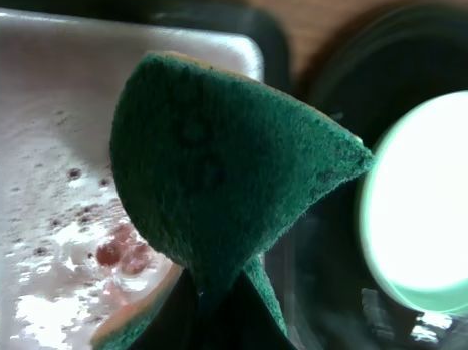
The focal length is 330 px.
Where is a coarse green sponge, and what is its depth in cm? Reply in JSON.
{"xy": [221, 159], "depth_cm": 7.6}
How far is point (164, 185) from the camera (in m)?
0.08
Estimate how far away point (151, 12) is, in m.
0.20
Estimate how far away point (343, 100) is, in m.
0.26
